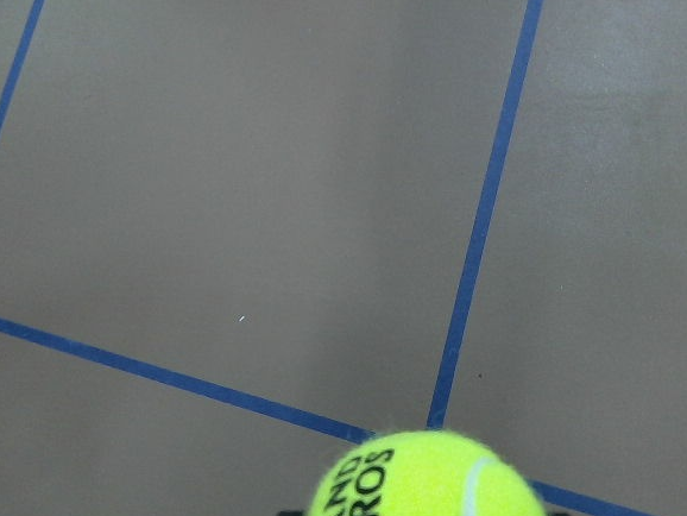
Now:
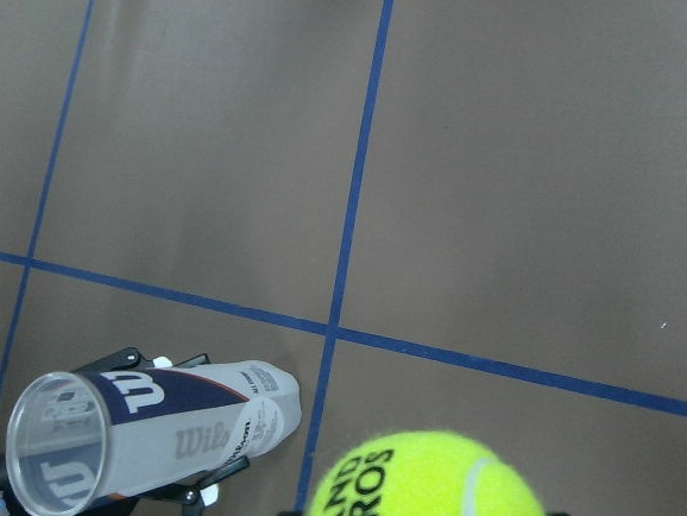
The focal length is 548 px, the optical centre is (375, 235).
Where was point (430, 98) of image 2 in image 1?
[76, 65]
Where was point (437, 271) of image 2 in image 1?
[53, 248]
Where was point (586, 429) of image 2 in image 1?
[161, 418]
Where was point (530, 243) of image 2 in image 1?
[143, 226]
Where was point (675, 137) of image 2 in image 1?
[284, 134]
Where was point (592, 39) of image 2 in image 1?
[230, 27]
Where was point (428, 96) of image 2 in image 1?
[74, 63]
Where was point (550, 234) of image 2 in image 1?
[162, 220]
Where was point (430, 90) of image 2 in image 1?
[77, 57]
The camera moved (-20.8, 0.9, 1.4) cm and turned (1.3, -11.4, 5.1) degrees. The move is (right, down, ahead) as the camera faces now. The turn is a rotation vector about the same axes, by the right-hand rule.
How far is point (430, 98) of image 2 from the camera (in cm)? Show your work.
In image 1: (76, 65)
Lens distortion: small
Corrected for the turn = (76, 65) rotated by (-1.3, 11.4, -5.1) degrees = (195, 112)
Shift in x = 195 - 430 = -235 px
Pixels from centre = 195 - 375 = -180 px
Depth = (focal length * move right - pixels from centre * move ahead) / shift = (548 * (-20.8) - (-180) * 1.4) / (-235) = (-11398.4 - (-252)) / (-235) = -11146.4 / (-235) = 47.4 cm
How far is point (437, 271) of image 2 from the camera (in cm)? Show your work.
In image 1: (53, 248)
Lens distortion: small
Corrected for the turn = (53, 248) rotated by (-1.3, 11.4, -5.1) degrees = (188, 280)
Shift in x = 188 - 437 = -249 px
Pixels from centre = 188 - 375 = -187 px
Depth = (focal length * move right - pixels from centre * move ahead) / shift = (548 * (-20.8) - (-187) * 1.4) / (-249) = (-11398.4 - (-261.8)) / (-249) = -11136.6 / (-249) = 44.7 cm
